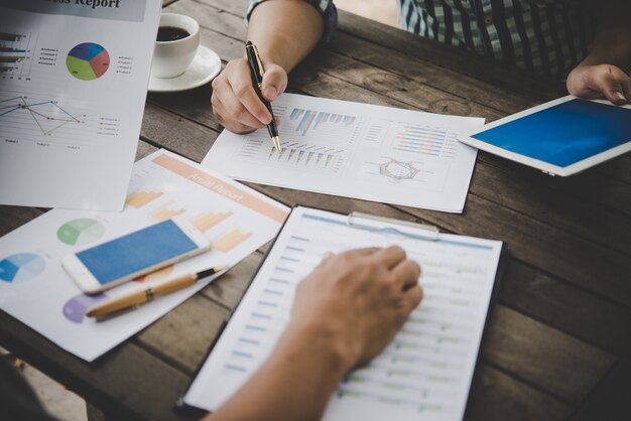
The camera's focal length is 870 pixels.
Q1. Estimate the camera's range to the metal clipboard clip at x=392, y=227. (Unit: mm) A rough figure will do.
A1. ~841 mm

Q2. Compare the white saucer at x=192, y=75 with the white smartphone at x=134, y=255: which one is closer to the camera?
A2. The white smartphone

Q3. Please compute the straight-line distance between the white coffee cup at x=175, y=48 and the black pen at x=259, y=86. (Unit: mm) A rough figure will do.
A3. ~110 mm

